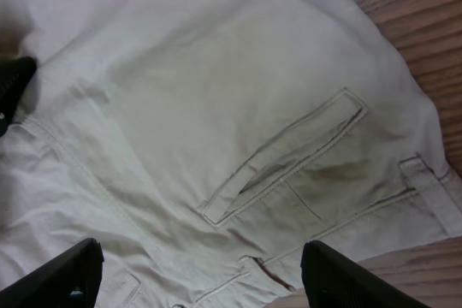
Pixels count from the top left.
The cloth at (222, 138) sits 6 inches from the gripper's fingertips.
